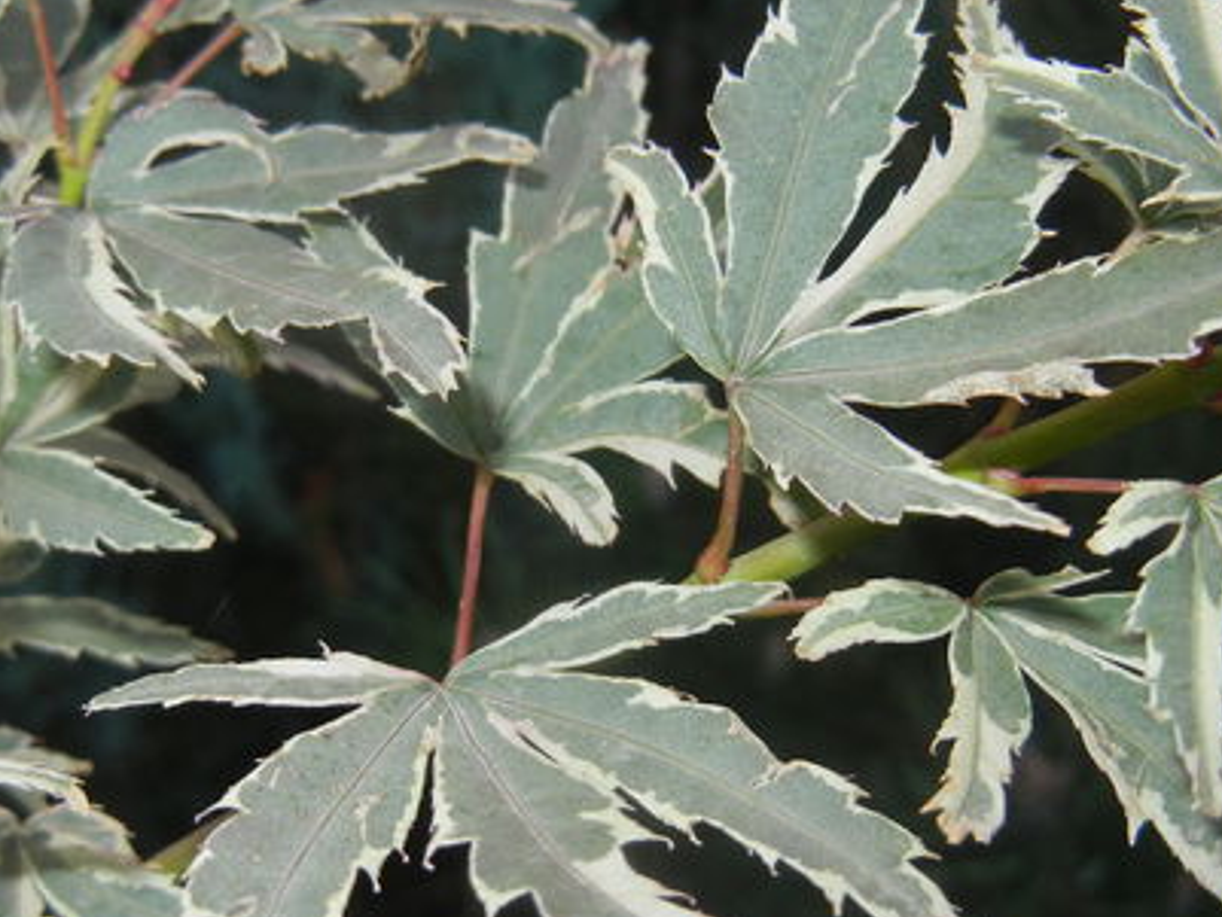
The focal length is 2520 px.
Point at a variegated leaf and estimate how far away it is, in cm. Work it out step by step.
Location: (522, 836)
Endpoints: (193, 866), (900, 830)
Apparent size = √((900 - 193)² + (866 - 830)²) = 708 px
Actual size ≈ 5.1 cm
Distance from the camera = focal length · actual size / apparent size = 2520 · 5.1 / 708 = 18.2 cm
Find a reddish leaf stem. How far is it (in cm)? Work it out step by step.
Location: (470, 565)
Endpoints: (455, 665), (483, 470)
Apparent size = √((483 - 455)² + (665 - 470)²) = 197 px
Actual size ≈ 1.6 cm
Distance from the camera = focal length · actual size / apparent size = 2520 · 1.6 / 197 = 20.5 cm
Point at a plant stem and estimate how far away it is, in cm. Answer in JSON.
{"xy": [1141, 406], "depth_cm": 19.3}
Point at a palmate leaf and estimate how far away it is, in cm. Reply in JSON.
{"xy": [952, 217], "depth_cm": 19.1}
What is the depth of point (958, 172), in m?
0.192
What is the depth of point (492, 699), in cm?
19.0
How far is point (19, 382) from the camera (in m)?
0.220
